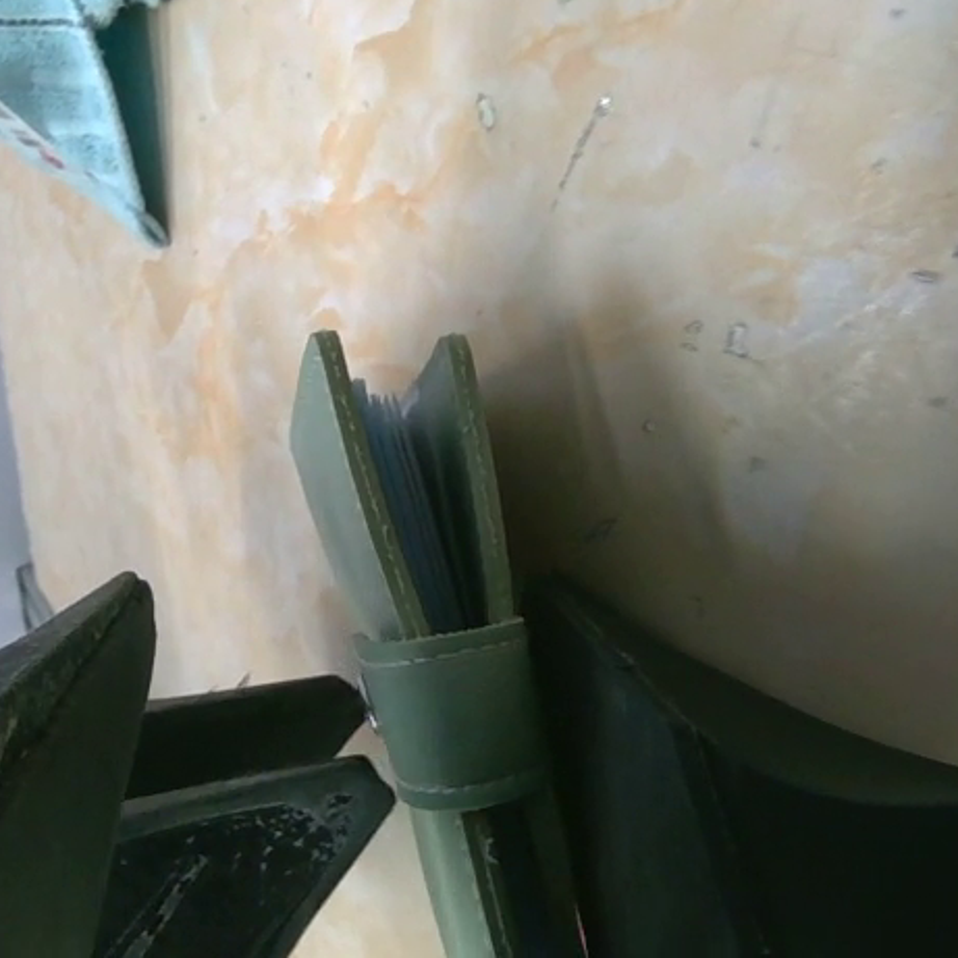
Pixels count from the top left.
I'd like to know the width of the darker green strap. 2.2cm.
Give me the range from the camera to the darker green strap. 12.1cm.
